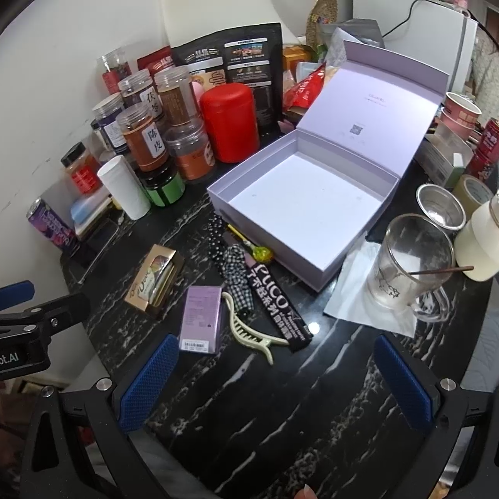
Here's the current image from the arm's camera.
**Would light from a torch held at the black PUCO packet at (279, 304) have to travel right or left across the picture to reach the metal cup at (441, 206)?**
Right.

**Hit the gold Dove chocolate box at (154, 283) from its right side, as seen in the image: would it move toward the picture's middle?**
No.

